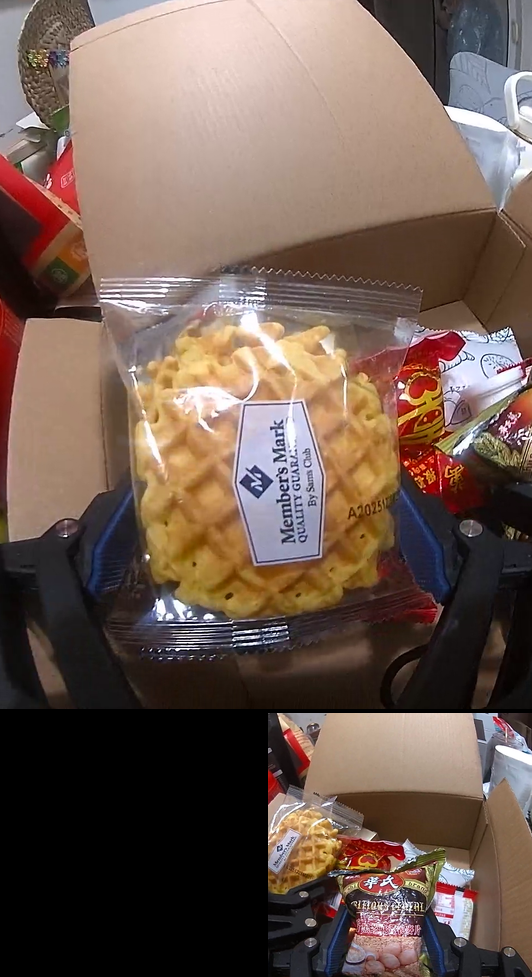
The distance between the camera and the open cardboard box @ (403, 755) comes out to 178 mm.
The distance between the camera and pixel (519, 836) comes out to 90 mm.
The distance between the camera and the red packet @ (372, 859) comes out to 156 mm.
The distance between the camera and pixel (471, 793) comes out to 160 mm.
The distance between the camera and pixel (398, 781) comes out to 178 mm.
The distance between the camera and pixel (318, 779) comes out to 203 mm.
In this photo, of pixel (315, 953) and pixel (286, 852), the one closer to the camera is pixel (315, 953).
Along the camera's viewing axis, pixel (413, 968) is 67 mm out.
